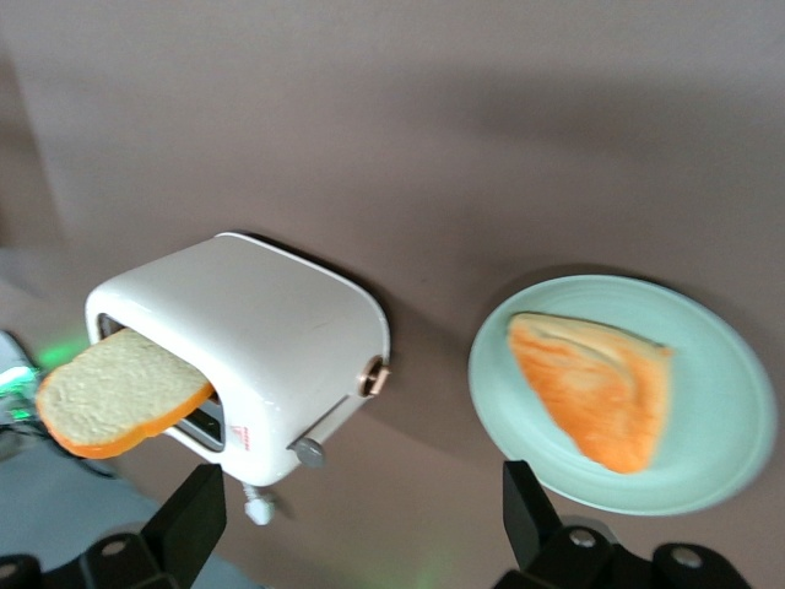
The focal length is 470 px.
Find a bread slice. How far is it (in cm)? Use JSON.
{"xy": [122, 393], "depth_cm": 33.9}
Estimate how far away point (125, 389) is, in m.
0.341
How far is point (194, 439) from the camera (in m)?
0.390
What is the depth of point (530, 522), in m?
0.106
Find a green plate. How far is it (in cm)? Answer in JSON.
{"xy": [713, 367], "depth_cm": 30.6}
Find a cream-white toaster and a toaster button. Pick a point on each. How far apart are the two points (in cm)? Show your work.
Cream-white toaster: pixel (271, 333), depth ≈ 35.1 cm
Toaster button: pixel (309, 453), depth ≈ 33.6 cm
Gap across the image ≈ 9.0 cm
Depth gap = 35.1 − 33.6 = 1.5 cm
Total distance = √(gap across the image² + depth gap²) = √(9.0² + 1.5²) = 9.1 cm
